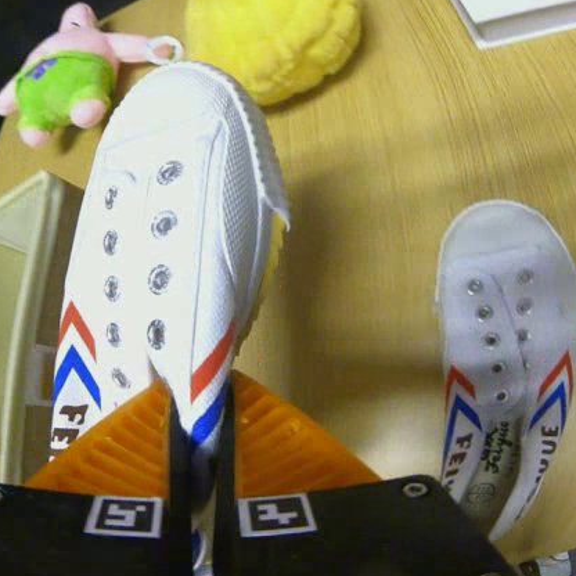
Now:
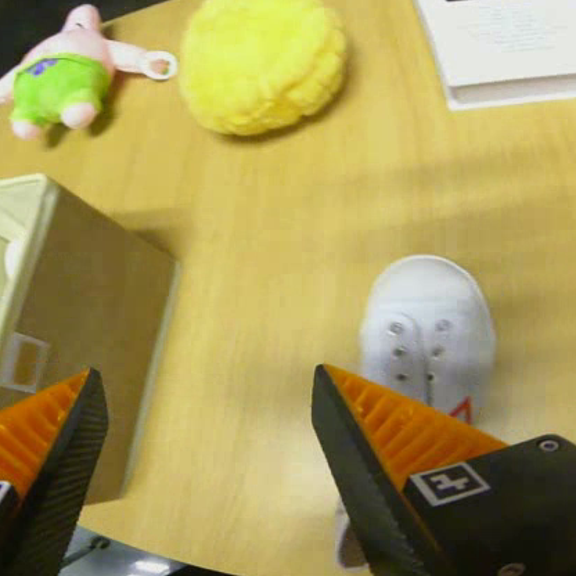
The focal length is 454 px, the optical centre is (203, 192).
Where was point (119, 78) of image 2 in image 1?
[124, 70]
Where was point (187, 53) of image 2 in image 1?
[192, 28]
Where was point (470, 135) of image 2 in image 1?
[505, 71]
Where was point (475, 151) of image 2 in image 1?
[515, 87]
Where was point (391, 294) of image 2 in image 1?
[462, 249]
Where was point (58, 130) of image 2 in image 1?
[70, 133]
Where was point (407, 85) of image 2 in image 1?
[428, 30]
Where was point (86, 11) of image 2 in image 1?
[79, 10]
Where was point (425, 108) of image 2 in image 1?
[453, 50]
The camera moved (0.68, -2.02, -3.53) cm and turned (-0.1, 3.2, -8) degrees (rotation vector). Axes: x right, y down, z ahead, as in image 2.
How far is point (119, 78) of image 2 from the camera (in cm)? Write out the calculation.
Same point in image 1: (124, 70)
Lens distortion: too large to triangulate
Depth by eye ≈ 62.4 cm
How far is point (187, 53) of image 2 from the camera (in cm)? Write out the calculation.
Same point in image 1: (192, 28)
Lens distortion: too large to triangulate
Depth by eye ≈ 42.4 cm
